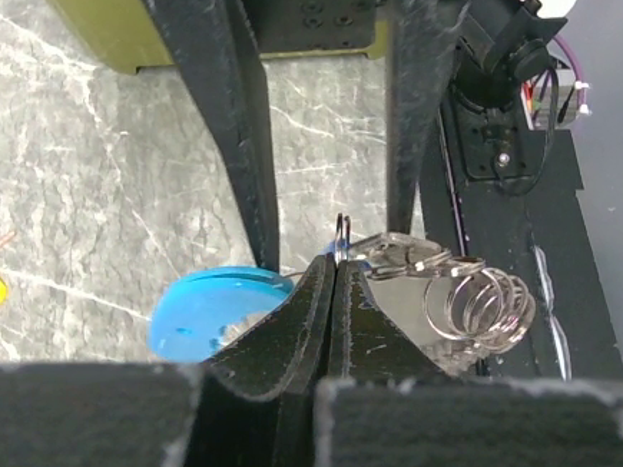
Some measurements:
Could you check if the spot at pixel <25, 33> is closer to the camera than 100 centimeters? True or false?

True

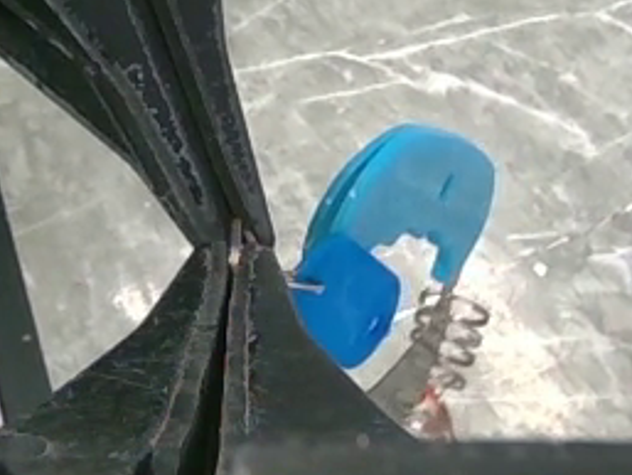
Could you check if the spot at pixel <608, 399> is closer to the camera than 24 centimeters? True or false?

False

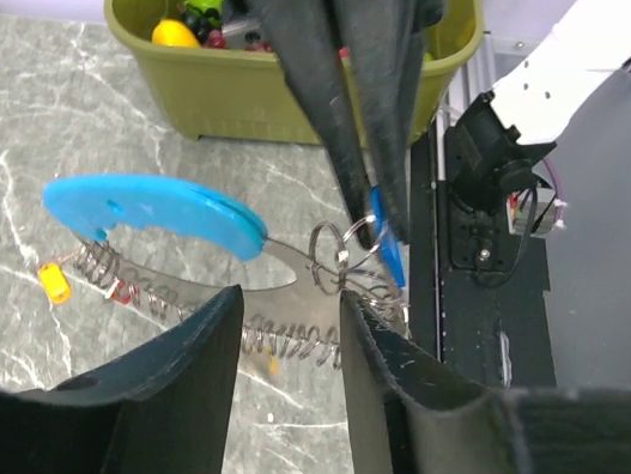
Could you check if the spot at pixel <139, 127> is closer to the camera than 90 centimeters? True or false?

True

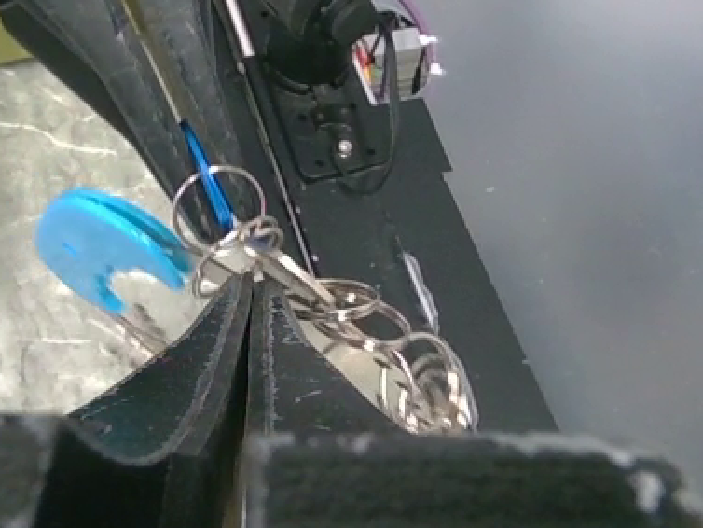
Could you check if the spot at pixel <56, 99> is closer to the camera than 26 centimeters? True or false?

False

